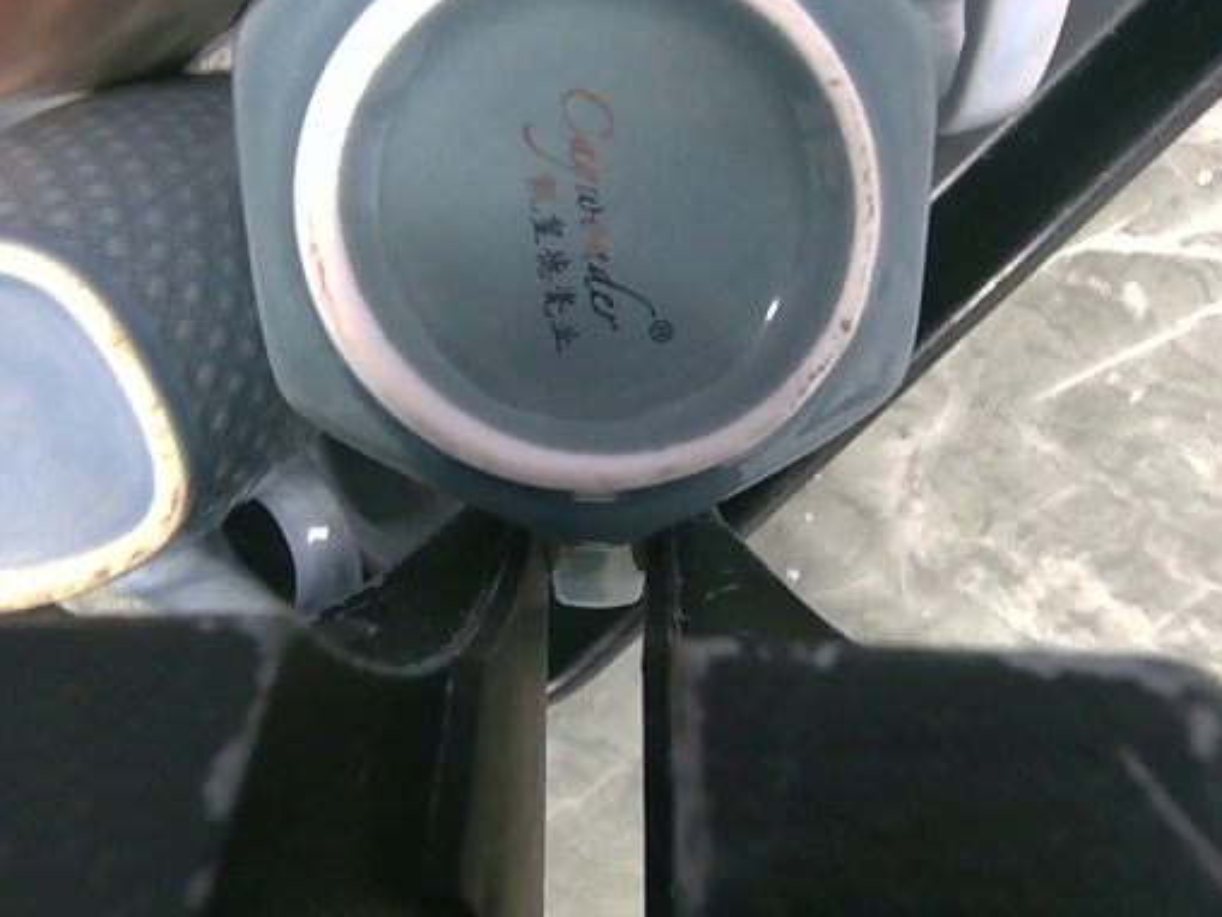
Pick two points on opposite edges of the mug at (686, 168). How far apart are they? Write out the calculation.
Real size: about 5.3 cm
Edges: (241, 168), (929, 168)
Size in the image = 929 - 241 = 688 px
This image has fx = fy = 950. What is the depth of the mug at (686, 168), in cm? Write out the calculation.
Depth = focal length * real size / size in the image = 950 * 5.3 / 688 = 7.3 cm
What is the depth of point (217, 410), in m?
0.11
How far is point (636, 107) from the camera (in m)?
0.07
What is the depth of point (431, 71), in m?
0.07
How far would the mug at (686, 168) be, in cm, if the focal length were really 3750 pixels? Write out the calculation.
Depth = focal length * real size / size in the image = 3750 * 5.3 / 688 = 28.9 cm
